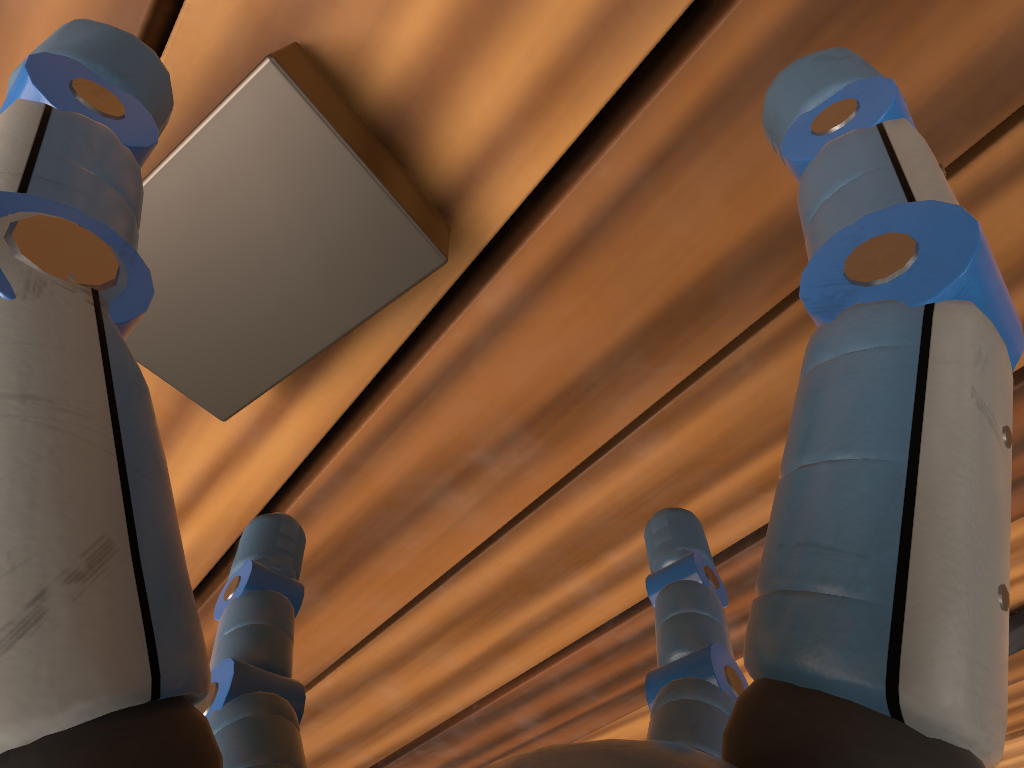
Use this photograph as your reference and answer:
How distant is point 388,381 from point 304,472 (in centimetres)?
10.2

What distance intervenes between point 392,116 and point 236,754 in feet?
0.69

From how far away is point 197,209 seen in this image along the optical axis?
0.681ft

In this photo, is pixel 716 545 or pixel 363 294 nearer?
pixel 363 294

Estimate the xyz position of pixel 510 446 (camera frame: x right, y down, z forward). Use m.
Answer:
(-0.001, 0.036, 0.329)

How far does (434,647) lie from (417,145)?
15.78 inches

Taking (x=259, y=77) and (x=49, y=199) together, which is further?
(x=259, y=77)

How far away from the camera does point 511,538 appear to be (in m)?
0.39

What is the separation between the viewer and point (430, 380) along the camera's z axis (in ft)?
0.97

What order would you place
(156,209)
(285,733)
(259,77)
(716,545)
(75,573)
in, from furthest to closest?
(716,545), (156,209), (259,77), (285,733), (75,573)

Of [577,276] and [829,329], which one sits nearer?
[829,329]

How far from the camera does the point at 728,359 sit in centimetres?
30.4

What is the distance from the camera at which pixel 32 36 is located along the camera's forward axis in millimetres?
198

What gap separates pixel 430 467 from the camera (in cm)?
33.6

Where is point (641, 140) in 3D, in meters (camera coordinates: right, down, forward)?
(0.053, -0.099, 0.229)

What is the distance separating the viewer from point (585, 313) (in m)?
0.28

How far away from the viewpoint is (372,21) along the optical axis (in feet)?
0.67

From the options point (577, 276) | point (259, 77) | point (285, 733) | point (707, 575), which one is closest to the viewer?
point (285, 733)

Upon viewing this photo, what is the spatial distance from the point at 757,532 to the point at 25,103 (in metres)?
0.43

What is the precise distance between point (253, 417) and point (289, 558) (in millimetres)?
178

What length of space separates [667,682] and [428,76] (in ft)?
0.71

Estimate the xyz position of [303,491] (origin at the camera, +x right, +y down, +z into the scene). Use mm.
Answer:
(-127, 66, 345)

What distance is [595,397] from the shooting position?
1.016 ft
